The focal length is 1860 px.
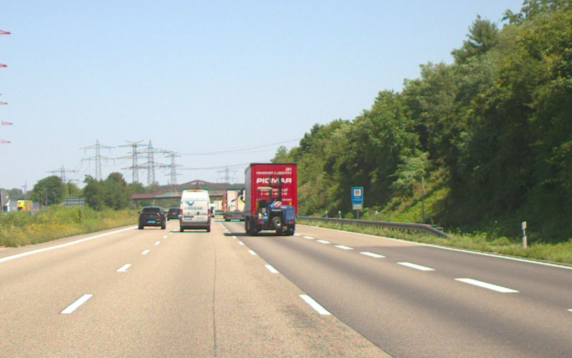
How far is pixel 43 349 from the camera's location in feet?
66.7

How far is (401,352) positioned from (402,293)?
1389 cm

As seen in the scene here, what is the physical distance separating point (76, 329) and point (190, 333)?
1.71 m

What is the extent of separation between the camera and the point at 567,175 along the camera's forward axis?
7420 centimetres

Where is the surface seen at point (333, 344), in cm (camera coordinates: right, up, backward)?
(54, -187, -2114)

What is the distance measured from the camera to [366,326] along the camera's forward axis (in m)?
24.6

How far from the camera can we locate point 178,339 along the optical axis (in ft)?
72.0

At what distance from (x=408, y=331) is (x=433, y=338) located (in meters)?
1.32

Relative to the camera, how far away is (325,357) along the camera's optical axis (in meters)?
19.7

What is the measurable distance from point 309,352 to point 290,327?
14.3ft

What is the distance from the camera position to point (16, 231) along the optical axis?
72543 mm

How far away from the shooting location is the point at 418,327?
2467 centimetres

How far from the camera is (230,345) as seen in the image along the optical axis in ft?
69.0

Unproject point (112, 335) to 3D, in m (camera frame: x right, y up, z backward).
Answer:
(-2.11, -1.89, -22.55)

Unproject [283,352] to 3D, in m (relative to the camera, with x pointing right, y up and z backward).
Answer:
(-0.02, -1.86, -20.09)

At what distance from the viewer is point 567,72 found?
7503 cm
